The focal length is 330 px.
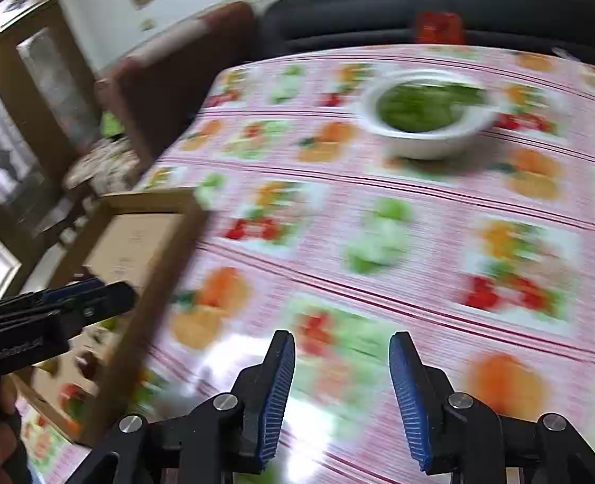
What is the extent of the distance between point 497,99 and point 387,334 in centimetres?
33.3

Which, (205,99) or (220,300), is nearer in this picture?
(220,300)

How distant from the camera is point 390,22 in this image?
3.640ft

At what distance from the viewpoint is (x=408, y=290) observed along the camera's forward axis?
9.21 inches

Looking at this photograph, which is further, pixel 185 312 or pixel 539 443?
pixel 185 312

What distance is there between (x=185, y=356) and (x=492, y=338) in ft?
0.81

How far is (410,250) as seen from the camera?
0.839ft

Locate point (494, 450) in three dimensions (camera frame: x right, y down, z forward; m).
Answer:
(0.044, 0.048, 0.053)

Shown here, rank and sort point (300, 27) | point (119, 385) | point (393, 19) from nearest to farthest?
point (119, 385) < point (393, 19) < point (300, 27)

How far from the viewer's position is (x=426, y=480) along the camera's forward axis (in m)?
0.14

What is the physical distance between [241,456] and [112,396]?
245mm

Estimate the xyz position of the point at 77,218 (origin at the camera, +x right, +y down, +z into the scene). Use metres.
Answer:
(-1.265, -0.145, 1.548)

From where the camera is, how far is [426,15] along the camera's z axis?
965mm

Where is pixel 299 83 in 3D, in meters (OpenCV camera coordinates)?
(-0.003, -0.252, 0.478)

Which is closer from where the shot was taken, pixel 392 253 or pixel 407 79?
pixel 392 253

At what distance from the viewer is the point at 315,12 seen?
1.25m

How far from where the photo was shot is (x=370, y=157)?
349 millimetres

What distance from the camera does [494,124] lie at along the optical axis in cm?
32.1

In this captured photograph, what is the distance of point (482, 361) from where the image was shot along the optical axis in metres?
0.18

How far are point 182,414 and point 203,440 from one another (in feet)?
0.63

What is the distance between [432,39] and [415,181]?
102.9 cm

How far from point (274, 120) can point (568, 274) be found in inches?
16.84

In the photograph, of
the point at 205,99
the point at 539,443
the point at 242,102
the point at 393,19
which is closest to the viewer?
the point at 539,443
